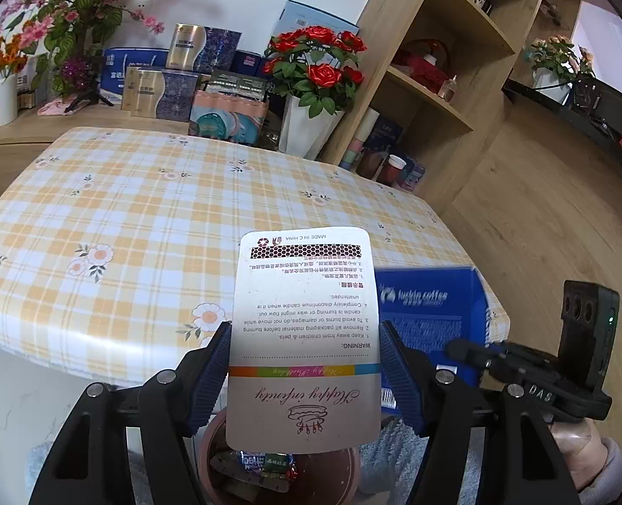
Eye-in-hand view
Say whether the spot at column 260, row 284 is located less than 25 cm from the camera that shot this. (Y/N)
Y.
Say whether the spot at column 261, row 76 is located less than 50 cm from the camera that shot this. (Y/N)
N.
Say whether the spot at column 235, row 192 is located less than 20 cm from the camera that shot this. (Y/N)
N.
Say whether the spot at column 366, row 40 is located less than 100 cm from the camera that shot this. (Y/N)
Y.
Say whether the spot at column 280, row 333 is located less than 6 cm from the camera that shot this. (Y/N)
N.
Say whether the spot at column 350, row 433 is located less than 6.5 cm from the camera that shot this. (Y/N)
N.
